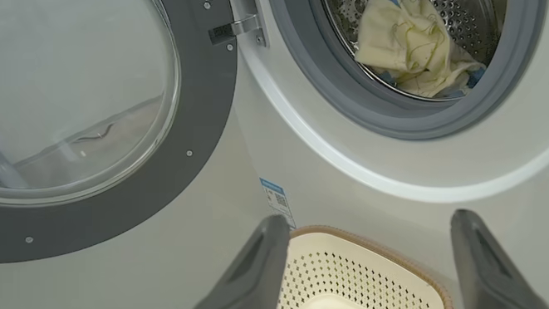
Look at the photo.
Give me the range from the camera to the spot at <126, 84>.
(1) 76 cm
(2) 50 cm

(2)

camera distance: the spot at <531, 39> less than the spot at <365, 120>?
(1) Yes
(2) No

(1)

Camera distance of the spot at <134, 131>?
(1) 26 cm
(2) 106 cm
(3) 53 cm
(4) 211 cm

(3)

